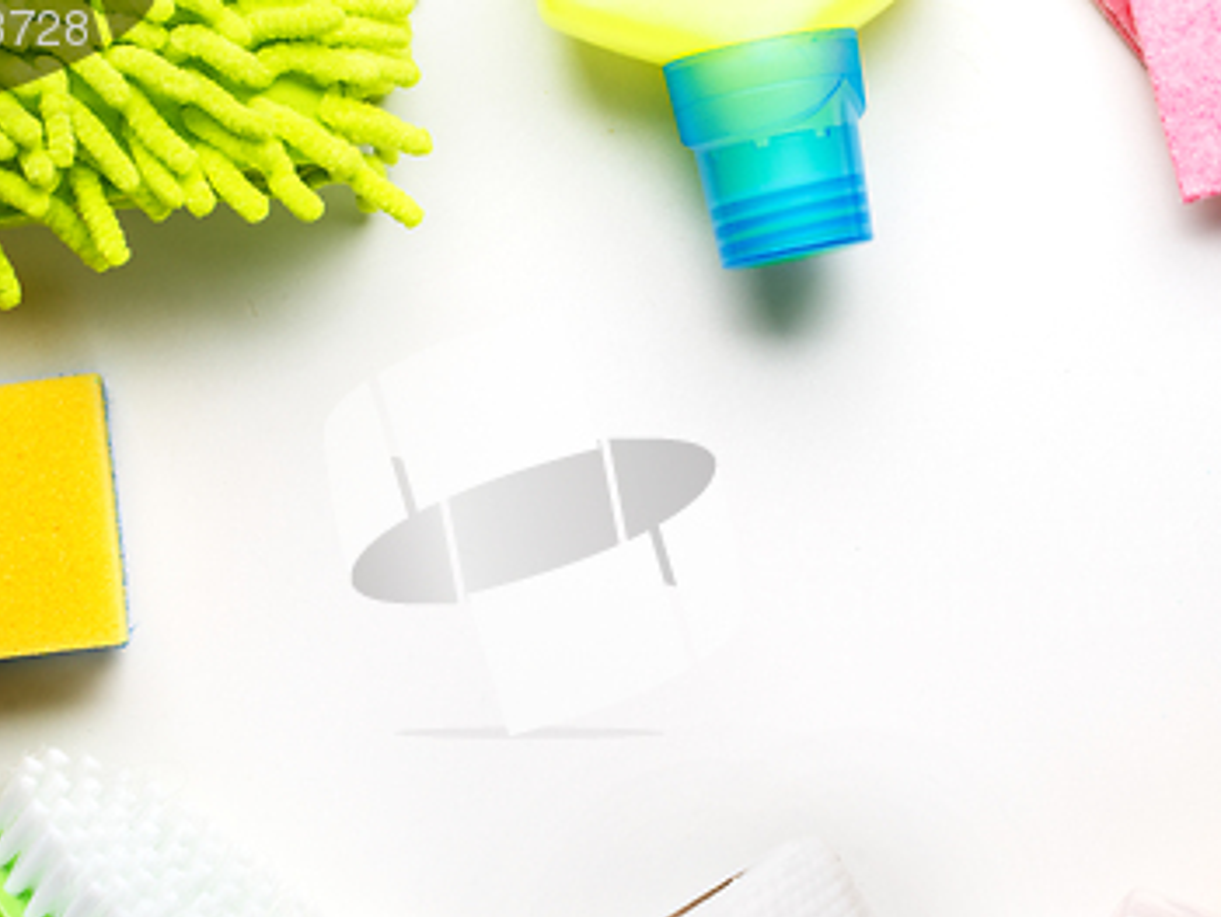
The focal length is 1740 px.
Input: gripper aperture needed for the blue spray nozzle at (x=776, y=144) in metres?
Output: approximately 0.05m
